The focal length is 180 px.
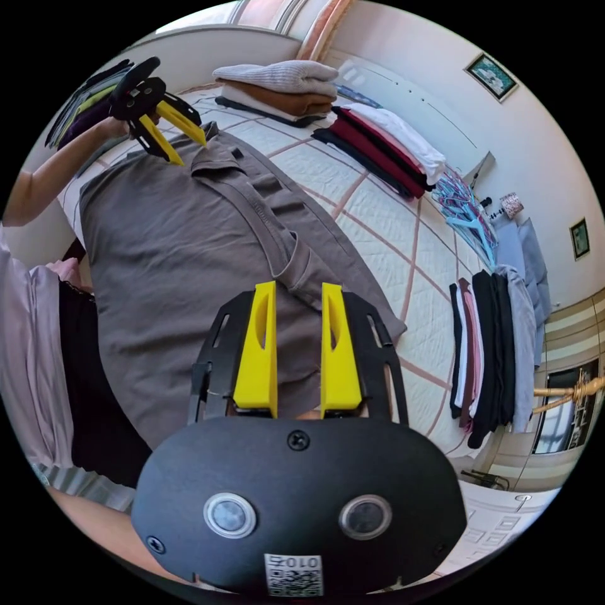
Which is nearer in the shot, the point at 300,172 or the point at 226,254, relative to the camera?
the point at 226,254

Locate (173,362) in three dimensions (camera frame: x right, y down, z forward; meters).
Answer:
(-0.156, 0.063, 0.176)

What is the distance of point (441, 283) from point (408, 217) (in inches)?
7.40

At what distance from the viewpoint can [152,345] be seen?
166 millimetres

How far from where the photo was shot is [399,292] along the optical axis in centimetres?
28.3

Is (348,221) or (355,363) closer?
(355,363)

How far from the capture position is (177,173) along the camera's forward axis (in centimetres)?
20.4

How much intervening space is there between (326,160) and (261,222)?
0.957 ft

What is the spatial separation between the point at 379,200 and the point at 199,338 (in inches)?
17.55

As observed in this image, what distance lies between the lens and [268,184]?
0.792 ft

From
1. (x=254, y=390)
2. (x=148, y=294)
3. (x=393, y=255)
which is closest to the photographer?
(x=254, y=390)

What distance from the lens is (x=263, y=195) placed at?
0.236m

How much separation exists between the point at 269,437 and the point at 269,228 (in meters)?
0.234

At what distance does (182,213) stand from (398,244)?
0.388 metres

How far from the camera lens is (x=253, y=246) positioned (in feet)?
0.689

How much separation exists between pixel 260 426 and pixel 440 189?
933 millimetres

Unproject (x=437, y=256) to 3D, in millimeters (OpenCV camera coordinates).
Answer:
(346, -140, 366)

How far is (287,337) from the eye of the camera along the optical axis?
0.192 meters

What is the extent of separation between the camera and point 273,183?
244 mm

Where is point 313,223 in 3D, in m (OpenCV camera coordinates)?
(0.016, -0.132, 0.250)

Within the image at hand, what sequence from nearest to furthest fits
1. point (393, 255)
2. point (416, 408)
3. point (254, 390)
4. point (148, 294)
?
point (254, 390), point (148, 294), point (416, 408), point (393, 255)

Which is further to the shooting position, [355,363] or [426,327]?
[426,327]

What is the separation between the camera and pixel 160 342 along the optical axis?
16.8 cm
